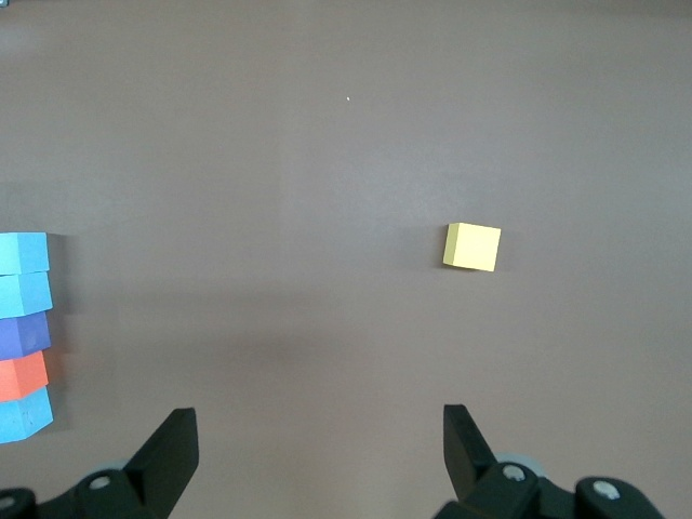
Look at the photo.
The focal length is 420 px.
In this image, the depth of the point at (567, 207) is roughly 648 millimeters.
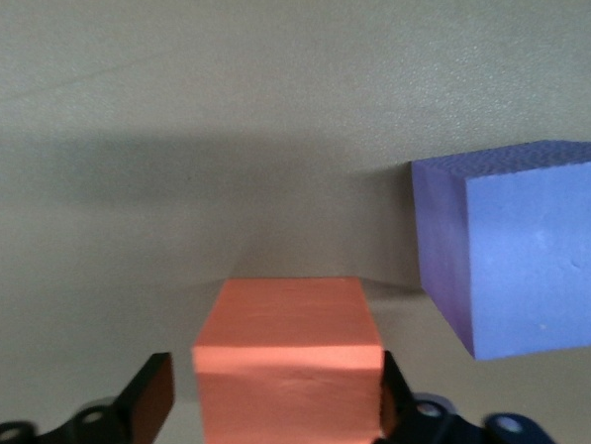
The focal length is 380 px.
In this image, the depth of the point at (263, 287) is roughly 170 millimeters.
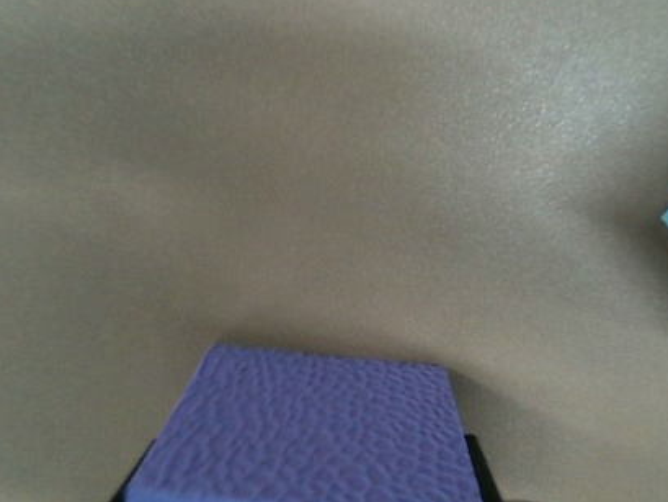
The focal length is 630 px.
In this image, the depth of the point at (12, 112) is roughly 148 millimeters.
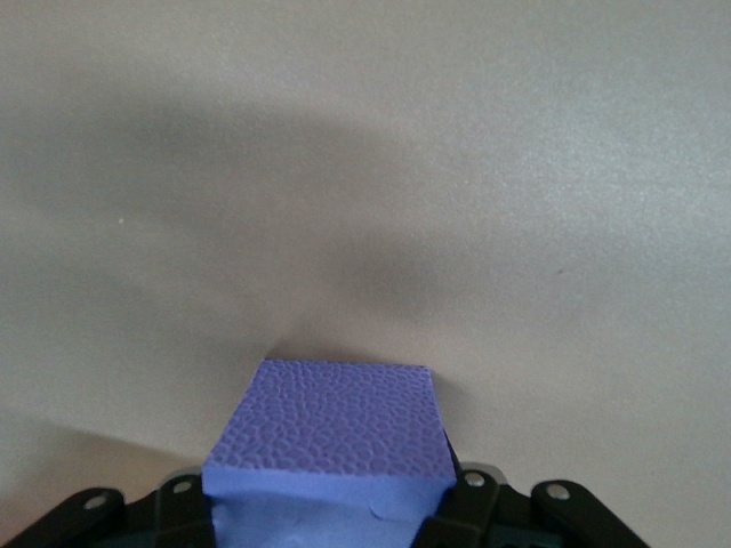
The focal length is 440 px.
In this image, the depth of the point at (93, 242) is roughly 152 millimeters.
